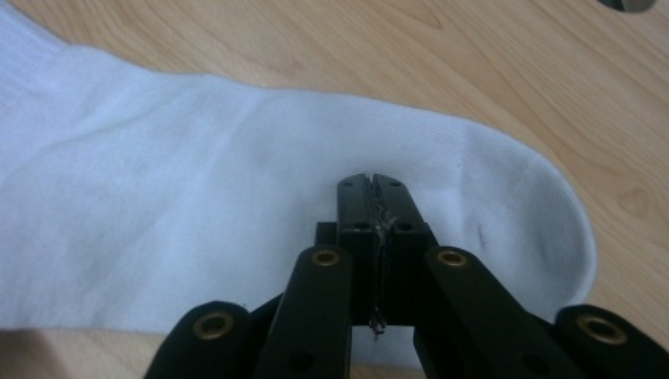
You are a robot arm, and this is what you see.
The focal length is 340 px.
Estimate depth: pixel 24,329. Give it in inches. Approximately 3.6 in.
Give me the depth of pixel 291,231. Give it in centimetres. Approximately 9.7 cm.
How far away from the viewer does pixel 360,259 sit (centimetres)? Approximately 7.8 cm.
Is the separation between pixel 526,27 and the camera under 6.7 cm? No.
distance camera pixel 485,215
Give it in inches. Approximately 4.1 in.
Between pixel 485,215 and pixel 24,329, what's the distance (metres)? Approximately 0.133 m.
